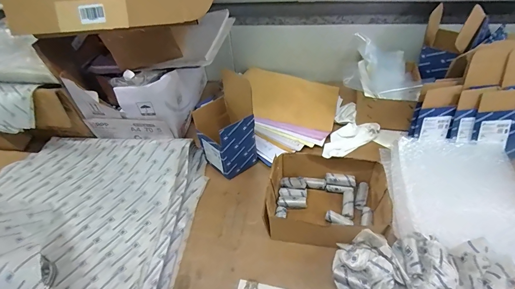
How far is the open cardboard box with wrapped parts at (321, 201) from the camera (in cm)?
57.1
